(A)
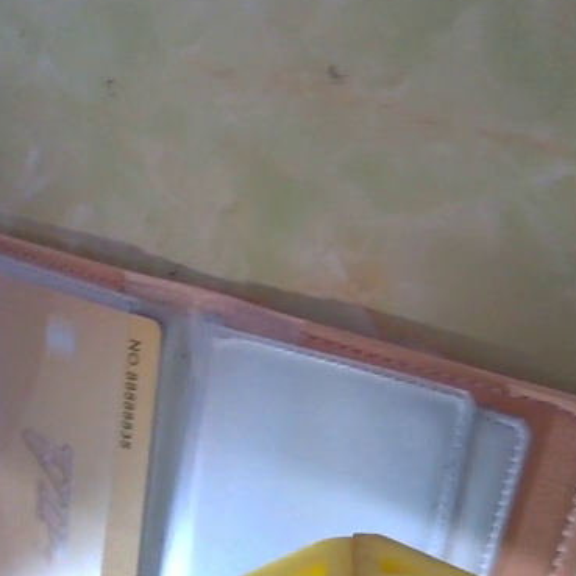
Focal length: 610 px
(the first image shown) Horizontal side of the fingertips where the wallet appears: left
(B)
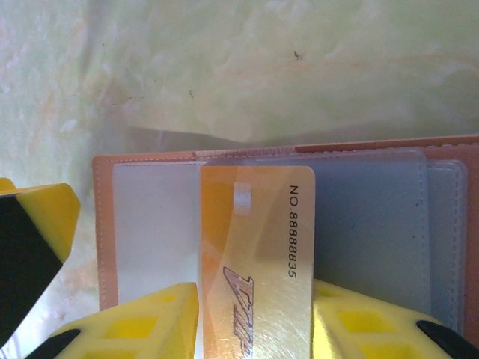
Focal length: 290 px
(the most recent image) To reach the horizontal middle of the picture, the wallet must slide left.
